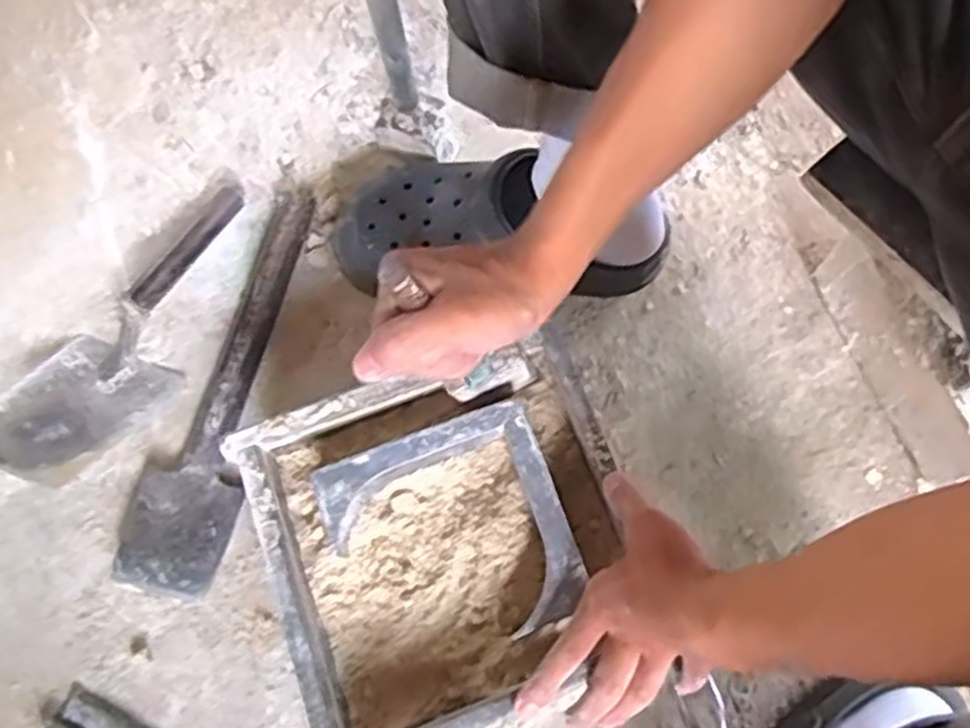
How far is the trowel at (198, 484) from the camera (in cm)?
67.2
